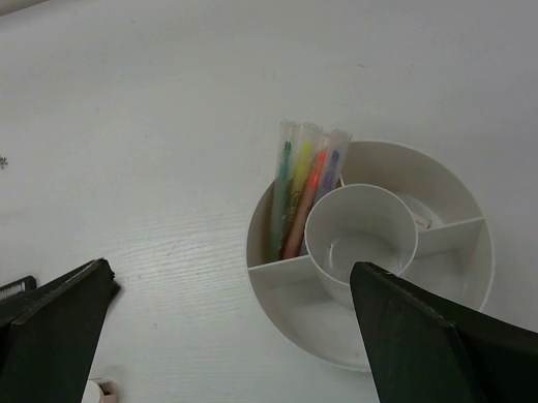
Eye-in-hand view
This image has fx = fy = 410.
From the wrist camera's view, which side of the small cup at pixel (359,222) faces away from the gripper: right or left?
A) left
B) right
B)
If a curtain were drawn across the photo starting from the right edge, would the small cup at pixel (359,222) be hidden before the centre is?
A) yes
B) no
A)
